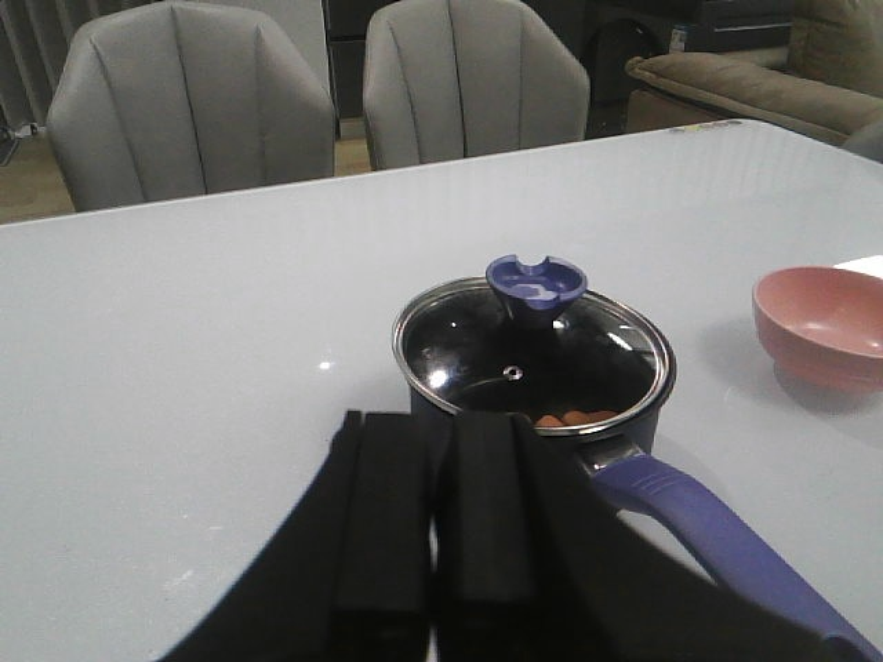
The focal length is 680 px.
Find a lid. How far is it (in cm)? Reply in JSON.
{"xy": [593, 368], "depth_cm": 39.5}
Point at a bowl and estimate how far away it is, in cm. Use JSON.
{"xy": [817, 313], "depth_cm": 56.9}
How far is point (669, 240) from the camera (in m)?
0.757
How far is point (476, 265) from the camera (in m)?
0.712
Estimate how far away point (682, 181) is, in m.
0.912
